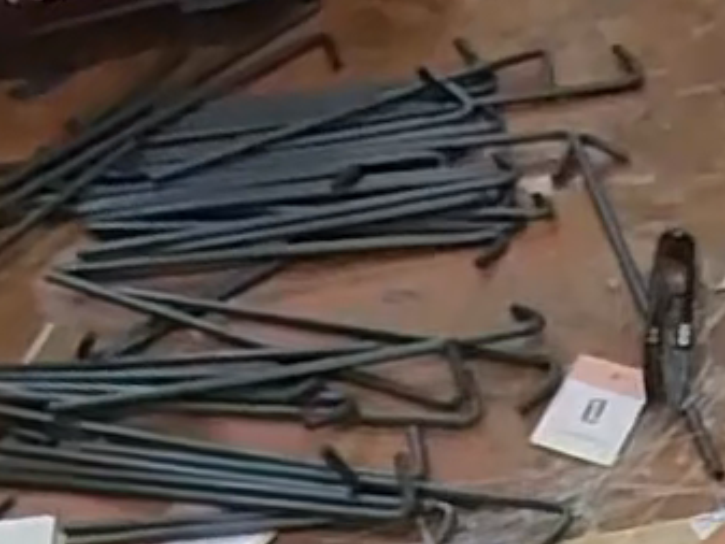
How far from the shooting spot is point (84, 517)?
55.7 centimetres

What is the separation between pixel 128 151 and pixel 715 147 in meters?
0.305

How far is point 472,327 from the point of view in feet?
1.958

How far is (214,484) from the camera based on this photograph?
21.89 inches

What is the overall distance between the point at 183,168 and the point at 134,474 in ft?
0.644

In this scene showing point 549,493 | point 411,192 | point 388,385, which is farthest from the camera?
point 411,192

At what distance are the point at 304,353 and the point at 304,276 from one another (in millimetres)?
59

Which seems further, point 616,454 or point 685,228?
point 685,228

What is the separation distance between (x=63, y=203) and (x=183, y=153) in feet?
0.214

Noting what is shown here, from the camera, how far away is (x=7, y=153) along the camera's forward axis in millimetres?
761

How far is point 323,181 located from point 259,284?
73 mm

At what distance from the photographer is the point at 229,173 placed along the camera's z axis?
0.699m

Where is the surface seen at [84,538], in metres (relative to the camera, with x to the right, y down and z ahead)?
(-0.111, 0.109, 0.549)

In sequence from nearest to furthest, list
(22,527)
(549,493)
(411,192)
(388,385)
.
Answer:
(22,527)
(549,493)
(388,385)
(411,192)

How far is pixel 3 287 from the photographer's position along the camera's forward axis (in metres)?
0.687

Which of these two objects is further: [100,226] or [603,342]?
[100,226]

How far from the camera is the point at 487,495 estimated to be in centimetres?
52.7

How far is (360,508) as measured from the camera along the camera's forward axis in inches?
20.74

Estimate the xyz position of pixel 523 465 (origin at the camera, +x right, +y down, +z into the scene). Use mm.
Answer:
(67, 80, 539)

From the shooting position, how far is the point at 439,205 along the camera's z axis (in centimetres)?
65.7

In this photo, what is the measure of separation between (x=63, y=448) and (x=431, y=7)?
0.343 m

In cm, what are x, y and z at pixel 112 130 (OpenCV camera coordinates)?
(-12.8, -7.3, 73.5)

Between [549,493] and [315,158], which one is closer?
[549,493]
